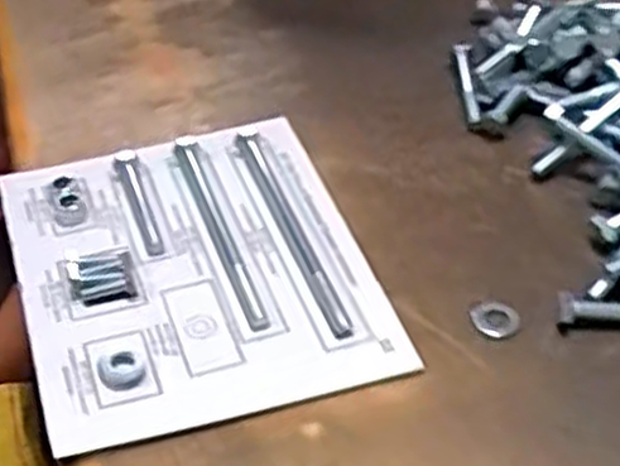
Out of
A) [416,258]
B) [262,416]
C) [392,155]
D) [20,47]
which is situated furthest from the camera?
[20,47]

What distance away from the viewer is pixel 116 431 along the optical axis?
18.18 inches

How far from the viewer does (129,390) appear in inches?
18.86

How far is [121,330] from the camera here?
0.509m

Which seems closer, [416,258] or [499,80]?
[416,258]

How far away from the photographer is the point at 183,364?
496 mm

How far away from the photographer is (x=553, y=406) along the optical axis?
0.483 m

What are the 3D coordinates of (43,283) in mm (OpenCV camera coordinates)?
(-150, 28, 532)

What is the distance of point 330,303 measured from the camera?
0.519 metres

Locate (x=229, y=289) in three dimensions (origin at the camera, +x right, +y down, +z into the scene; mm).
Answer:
(-45, 31, 534)

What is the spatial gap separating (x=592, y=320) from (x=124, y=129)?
1.060 ft

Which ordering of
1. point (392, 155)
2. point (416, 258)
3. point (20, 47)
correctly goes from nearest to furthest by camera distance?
point (416, 258)
point (392, 155)
point (20, 47)

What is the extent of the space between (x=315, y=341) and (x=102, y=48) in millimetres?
348

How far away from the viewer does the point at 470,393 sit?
491 millimetres

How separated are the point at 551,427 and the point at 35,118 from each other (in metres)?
0.401

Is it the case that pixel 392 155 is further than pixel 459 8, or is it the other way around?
pixel 459 8

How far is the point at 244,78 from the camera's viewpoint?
2.292 ft

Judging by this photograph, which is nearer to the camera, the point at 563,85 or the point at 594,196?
the point at 594,196

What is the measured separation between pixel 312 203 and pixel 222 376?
146mm

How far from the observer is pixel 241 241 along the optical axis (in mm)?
562

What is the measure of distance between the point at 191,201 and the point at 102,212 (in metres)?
0.055

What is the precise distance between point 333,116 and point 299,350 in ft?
0.690

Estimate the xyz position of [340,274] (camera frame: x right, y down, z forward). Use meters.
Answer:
(0.016, 0.023, 0.542)
